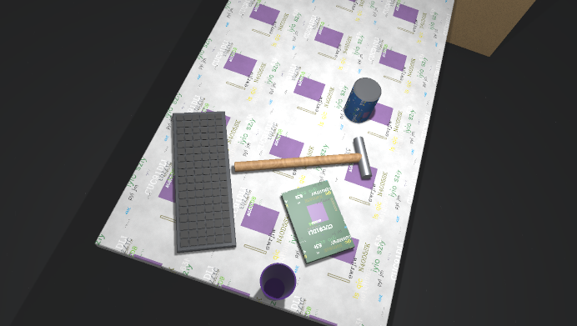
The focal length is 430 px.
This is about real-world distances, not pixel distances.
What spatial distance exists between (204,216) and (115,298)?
71.6 cm

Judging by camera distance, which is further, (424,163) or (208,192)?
(424,163)

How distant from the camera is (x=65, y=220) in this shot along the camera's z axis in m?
1.576

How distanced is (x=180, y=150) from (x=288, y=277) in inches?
15.94

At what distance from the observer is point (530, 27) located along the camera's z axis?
2.331 m

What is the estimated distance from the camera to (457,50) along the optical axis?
2.187m

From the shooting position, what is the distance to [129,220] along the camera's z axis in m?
0.981

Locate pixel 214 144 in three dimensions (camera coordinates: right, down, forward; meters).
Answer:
(-0.182, -0.045, 1.072)

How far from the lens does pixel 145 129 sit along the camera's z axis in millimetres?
1775

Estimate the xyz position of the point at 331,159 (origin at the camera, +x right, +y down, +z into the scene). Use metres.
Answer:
(0.109, -0.008, 1.084)

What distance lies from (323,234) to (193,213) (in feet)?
0.992

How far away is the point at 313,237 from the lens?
3.273 ft

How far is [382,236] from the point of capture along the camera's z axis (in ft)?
3.398

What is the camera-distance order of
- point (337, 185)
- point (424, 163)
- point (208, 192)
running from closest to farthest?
1. point (208, 192)
2. point (337, 185)
3. point (424, 163)

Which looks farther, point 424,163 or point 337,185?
point 424,163

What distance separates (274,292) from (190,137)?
42.5 cm

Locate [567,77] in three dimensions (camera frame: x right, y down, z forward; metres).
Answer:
(1.453, -0.448, 2.205)

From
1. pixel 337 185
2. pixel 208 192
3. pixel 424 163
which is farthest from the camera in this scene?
pixel 424 163

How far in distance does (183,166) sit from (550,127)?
1.835 meters

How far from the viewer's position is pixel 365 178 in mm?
1099

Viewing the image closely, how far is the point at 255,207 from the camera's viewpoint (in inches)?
40.56

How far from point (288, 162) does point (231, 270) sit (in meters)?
0.294
